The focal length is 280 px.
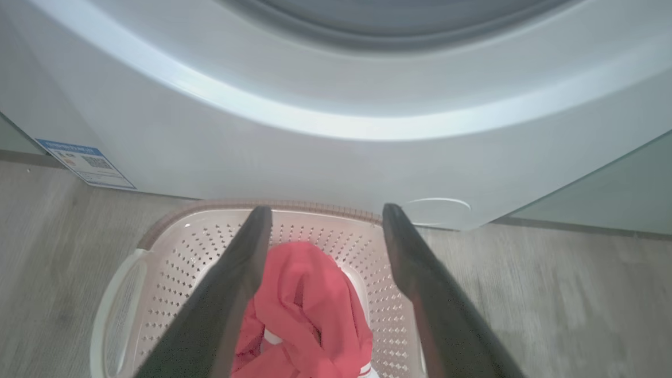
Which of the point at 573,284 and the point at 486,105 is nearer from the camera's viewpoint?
the point at 486,105

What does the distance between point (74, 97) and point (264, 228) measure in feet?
0.879

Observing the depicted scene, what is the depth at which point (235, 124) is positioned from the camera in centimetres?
26.3

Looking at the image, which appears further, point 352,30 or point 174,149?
point 174,149

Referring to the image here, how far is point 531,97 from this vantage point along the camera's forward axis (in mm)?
219

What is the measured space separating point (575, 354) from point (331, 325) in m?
0.502

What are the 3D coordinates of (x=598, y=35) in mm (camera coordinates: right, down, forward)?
(176, -103, 181)

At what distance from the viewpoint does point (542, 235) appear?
1.897 feet

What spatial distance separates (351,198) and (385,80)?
19.4 centimetres

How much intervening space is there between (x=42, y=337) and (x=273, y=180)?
35.5 cm

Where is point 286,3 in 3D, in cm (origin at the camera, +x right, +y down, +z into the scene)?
(-3.2, -12.3, 18.6)

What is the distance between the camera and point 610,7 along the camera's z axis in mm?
167

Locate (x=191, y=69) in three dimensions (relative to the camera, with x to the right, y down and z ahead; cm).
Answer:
(-11.6, -9.7, 22.7)

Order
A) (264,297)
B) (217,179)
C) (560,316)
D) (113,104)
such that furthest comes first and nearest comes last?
(560,316) → (217,179) → (264,297) → (113,104)

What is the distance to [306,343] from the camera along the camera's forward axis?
0.265m

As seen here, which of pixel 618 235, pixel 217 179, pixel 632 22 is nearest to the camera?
pixel 632 22

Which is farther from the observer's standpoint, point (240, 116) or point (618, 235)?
point (618, 235)

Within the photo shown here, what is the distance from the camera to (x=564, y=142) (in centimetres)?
26.7

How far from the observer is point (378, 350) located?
306mm

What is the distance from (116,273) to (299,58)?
275 millimetres

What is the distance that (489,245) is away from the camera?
537 mm

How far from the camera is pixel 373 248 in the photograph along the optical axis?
0.330 metres

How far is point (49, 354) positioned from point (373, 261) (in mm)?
419
